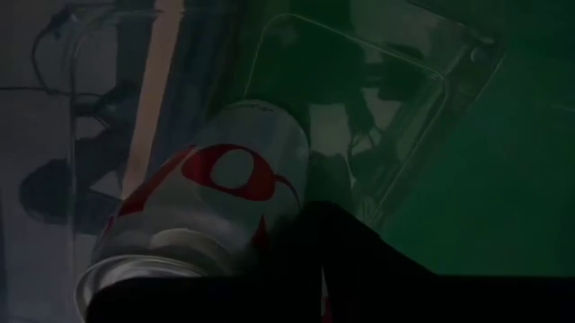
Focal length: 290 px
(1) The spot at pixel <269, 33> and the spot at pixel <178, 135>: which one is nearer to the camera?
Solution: The spot at pixel <269, 33>
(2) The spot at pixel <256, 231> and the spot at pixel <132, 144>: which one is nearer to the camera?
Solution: The spot at pixel <256, 231>
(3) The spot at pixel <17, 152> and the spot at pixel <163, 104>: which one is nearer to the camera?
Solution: The spot at pixel <163, 104>
